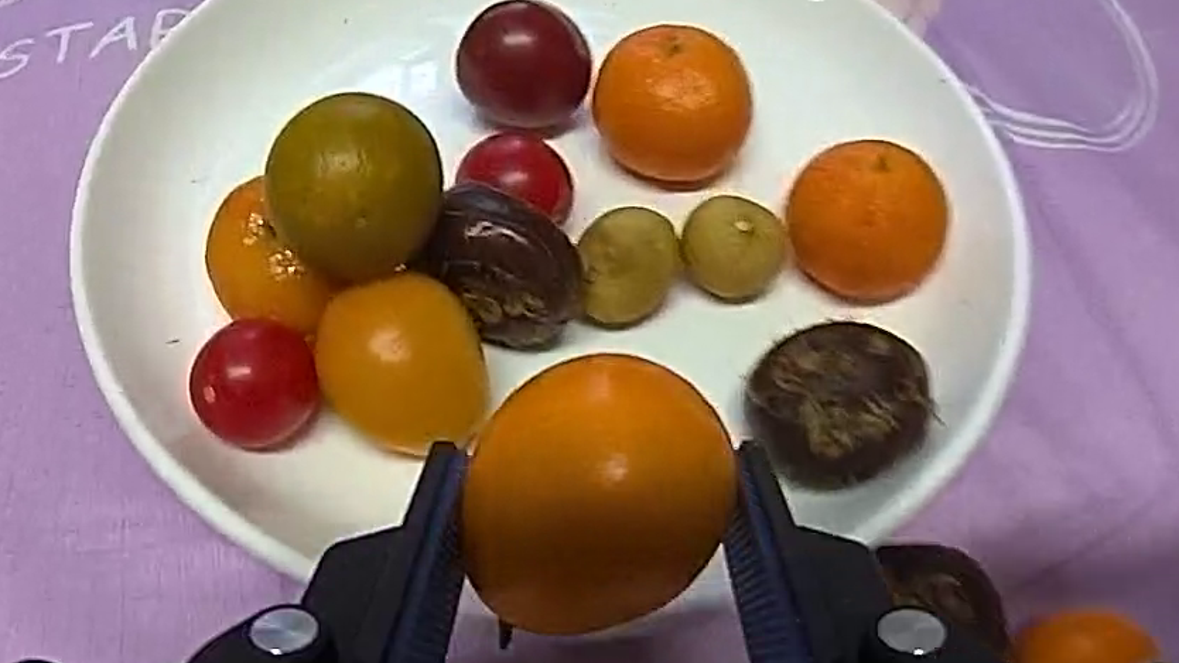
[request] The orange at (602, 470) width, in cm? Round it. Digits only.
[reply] 3
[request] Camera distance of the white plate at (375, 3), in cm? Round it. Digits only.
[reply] 28
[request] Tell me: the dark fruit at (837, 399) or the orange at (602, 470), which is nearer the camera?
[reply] orange
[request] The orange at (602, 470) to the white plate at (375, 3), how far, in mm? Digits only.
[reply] 225
